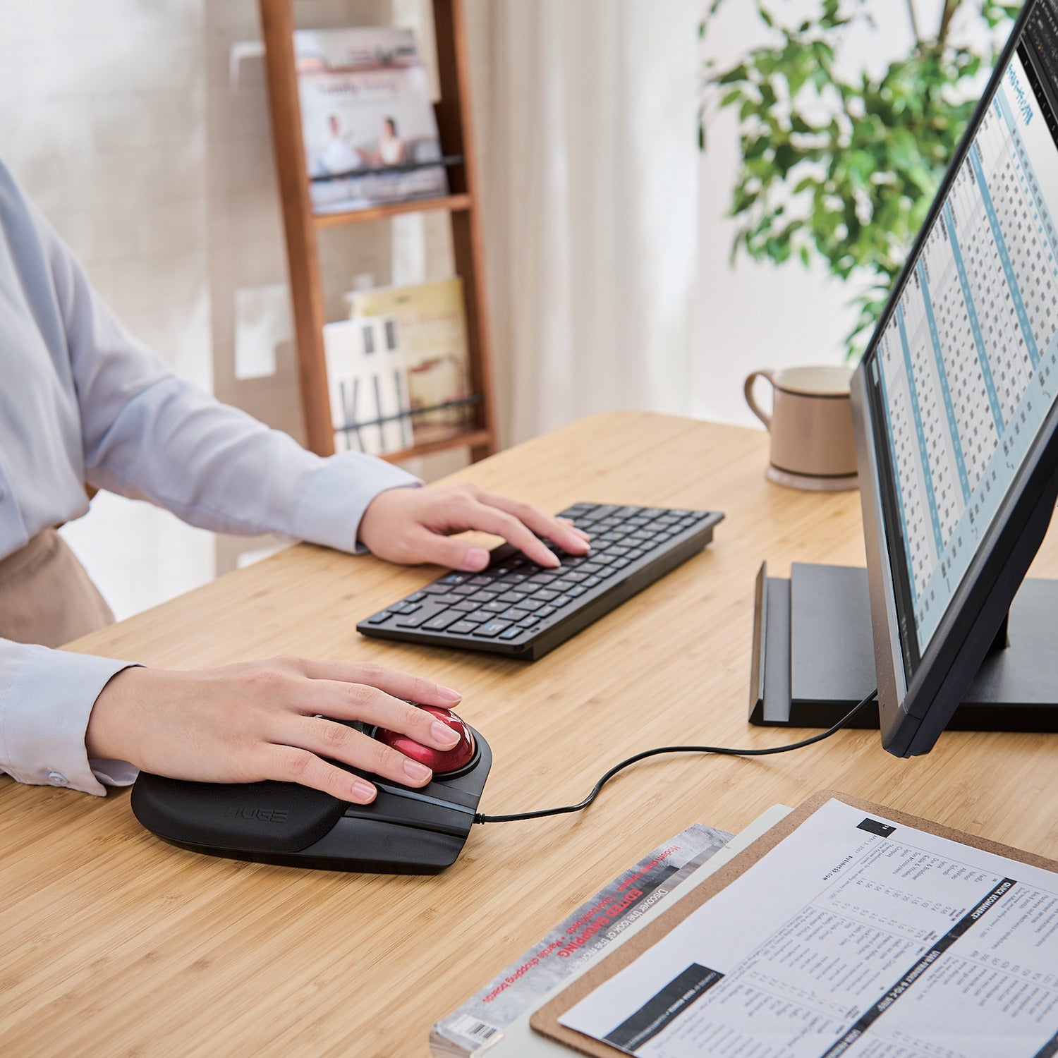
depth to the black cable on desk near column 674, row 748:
1025 mm.
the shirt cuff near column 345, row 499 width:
66 mm.
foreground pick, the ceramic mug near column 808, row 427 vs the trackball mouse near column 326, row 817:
The trackball mouse.
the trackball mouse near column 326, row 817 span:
173 mm.
